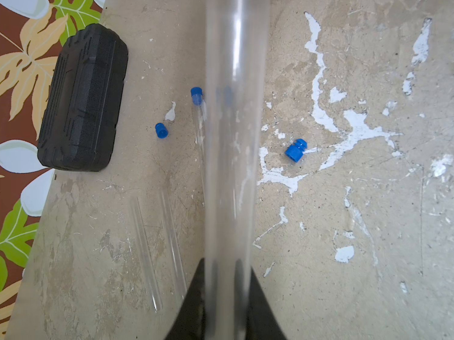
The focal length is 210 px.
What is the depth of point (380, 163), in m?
0.181
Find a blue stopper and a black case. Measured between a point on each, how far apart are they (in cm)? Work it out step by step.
Blue stopper: at (294, 152), depth ≈ 20.5 cm
Black case: at (81, 113), depth ≈ 32.8 cm
Difference in the image plane ≈ 30.5 cm
Depth difference = 32.8 − 20.5 = 12.3 cm
Total distance = √(difference in the image plane² + depth difference²) = √(30.5² + 12.3²) = 32.9 cm
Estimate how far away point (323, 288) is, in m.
0.183
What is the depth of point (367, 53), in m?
0.203
